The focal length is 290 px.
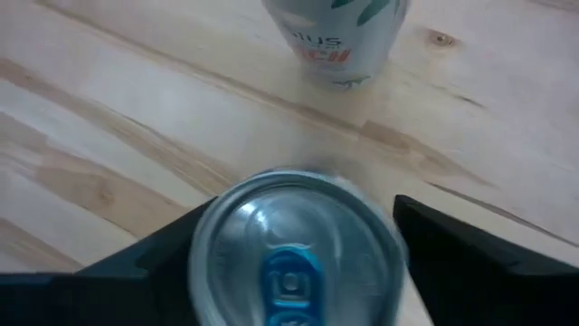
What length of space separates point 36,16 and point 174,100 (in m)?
0.14

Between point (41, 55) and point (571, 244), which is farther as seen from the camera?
point (41, 55)

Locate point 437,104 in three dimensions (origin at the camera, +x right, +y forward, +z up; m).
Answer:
(0.092, 0.181, 0.035)

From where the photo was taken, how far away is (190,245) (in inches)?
2.86

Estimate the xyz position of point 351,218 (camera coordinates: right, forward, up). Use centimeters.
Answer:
(1.5, 7.0, -1.4)

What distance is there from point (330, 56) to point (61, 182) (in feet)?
0.81

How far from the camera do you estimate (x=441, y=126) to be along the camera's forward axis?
181 millimetres

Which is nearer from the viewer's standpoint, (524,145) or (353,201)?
(353,201)

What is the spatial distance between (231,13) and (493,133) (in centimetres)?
18.7

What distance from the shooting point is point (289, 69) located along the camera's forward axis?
0.20m

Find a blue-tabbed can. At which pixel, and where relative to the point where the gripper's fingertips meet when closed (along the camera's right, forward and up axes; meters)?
(291,258), offset (-0.010, -0.041, -0.004)

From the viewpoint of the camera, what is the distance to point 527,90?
0.17 m

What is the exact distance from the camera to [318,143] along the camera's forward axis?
0.20 m

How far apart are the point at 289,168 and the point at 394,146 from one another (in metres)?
0.07

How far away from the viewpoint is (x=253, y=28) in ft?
0.66

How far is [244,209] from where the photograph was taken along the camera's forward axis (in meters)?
0.07

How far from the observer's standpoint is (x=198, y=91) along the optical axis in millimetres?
211

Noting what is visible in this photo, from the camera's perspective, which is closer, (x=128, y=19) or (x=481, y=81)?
(x=481, y=81)
